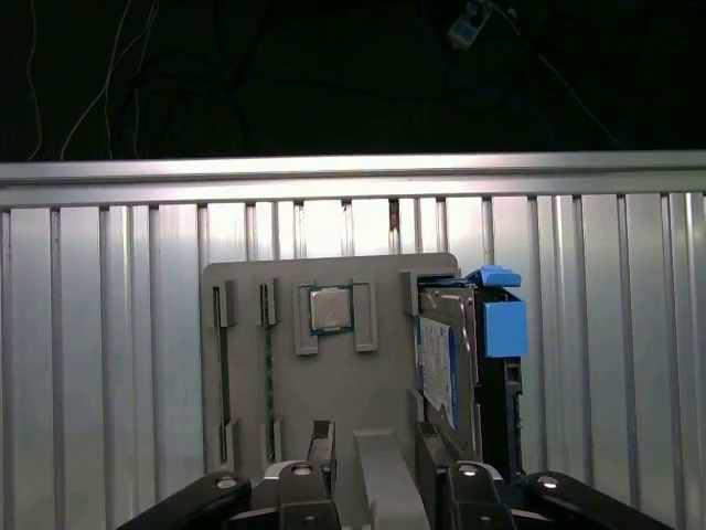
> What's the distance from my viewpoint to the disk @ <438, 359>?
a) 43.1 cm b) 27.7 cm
b
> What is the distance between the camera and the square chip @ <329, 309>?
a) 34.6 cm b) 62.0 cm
a
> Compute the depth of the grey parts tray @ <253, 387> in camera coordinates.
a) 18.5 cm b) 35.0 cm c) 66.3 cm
b
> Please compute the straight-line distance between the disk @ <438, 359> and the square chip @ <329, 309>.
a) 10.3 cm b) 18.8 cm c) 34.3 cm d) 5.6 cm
a
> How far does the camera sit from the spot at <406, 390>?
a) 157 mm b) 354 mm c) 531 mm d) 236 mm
b
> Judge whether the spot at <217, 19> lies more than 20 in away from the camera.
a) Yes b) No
a
